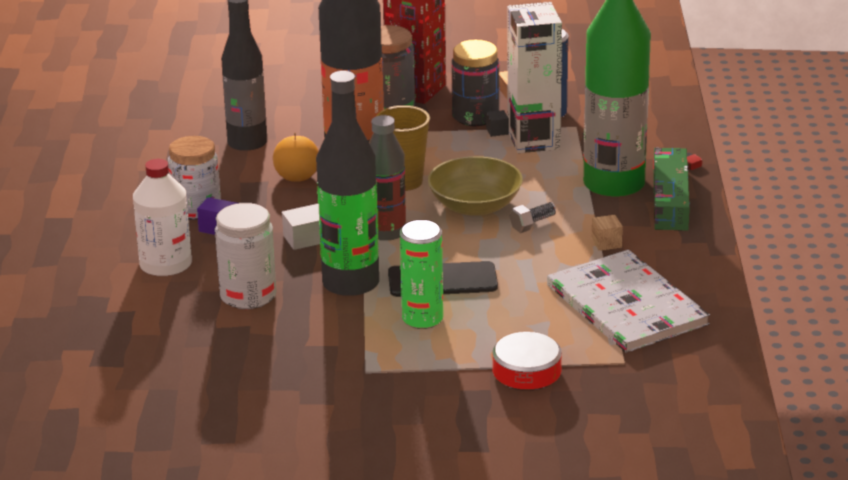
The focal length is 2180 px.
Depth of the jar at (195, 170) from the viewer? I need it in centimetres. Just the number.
299
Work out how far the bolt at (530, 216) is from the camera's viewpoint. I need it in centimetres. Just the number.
297
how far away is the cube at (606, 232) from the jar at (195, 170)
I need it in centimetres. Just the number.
57
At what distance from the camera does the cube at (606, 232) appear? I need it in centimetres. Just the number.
292
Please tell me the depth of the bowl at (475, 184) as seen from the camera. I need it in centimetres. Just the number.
308
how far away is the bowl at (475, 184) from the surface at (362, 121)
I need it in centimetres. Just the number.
19
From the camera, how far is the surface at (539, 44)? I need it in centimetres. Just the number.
309
